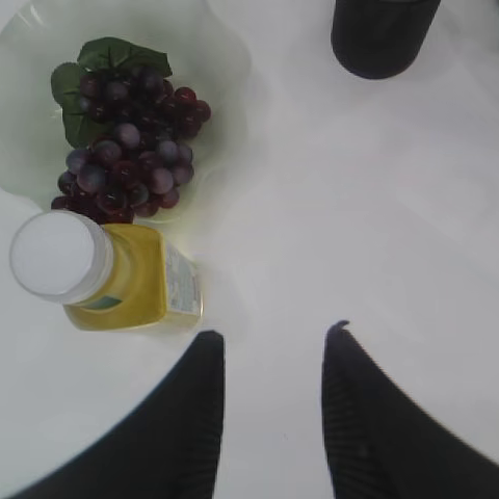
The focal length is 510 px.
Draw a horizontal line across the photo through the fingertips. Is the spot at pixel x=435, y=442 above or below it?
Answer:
The spot at pixel x=435, y=442 appears below the fingertips in the photo.
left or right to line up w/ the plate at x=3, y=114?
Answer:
My answer: left.
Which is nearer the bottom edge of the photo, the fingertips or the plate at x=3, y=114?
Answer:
The fingertips are closer to the bottom edge than the plate at x=3, y=114.
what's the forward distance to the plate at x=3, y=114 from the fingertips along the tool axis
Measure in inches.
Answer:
Something like 12.5in.
